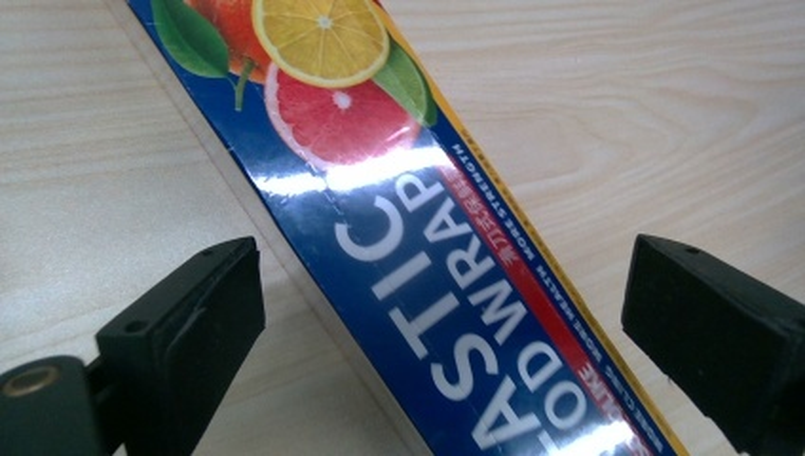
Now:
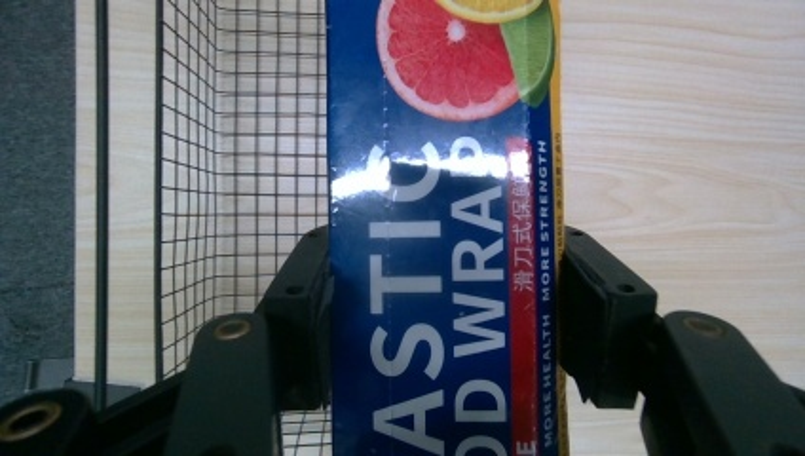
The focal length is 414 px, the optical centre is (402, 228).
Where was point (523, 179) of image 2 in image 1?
moved
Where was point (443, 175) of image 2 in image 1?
moved
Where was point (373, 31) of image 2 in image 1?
moved
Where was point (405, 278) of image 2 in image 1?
moved
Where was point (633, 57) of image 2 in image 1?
out of view
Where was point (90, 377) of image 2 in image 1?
out of view
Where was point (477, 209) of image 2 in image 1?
moved
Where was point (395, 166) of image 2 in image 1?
moved
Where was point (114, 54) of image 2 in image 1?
out of view
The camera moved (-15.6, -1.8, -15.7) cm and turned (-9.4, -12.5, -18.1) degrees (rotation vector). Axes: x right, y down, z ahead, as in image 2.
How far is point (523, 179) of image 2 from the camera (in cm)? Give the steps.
In image 1: it moved, so can't triangulate
Estimated depth ≈ 7.5 cm
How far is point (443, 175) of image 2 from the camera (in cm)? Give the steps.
In image 1: it moved, so can't triangulate
Estimated depth ≈ 7.5 cm
